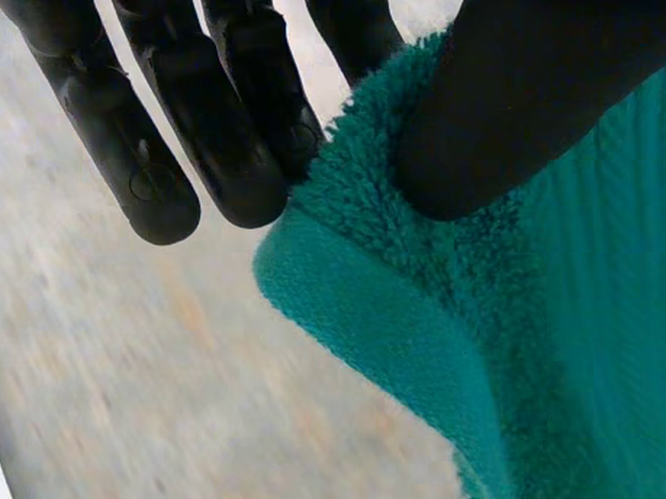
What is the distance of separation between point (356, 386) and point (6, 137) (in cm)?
49.1

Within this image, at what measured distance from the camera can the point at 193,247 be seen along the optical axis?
1.879ft

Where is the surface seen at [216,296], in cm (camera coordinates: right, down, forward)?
(-11.3, 4.6, 55.3)

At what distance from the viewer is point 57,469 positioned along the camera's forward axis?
0.522 metres

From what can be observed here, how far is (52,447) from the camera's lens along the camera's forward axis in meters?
0.528

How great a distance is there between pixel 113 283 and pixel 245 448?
0.697 feet

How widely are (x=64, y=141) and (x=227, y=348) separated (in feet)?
1.022

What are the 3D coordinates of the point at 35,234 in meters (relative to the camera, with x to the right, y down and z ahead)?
(-0.319, -0.016, 0.599)

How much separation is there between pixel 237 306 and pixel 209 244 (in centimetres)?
7.2

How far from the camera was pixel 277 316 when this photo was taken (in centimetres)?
54.0

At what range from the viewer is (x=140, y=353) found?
545mm

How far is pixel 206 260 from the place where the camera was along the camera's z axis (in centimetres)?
56.6

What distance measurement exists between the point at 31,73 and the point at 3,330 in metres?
0.311

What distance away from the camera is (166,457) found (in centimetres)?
51.2

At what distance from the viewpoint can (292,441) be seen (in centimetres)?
50.4

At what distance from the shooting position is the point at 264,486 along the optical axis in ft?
1.625

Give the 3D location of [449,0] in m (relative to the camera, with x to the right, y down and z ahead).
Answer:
(0.129, -0.277, 0.628)

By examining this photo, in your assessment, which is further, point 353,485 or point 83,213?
point 83,213

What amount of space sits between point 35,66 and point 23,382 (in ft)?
1.230
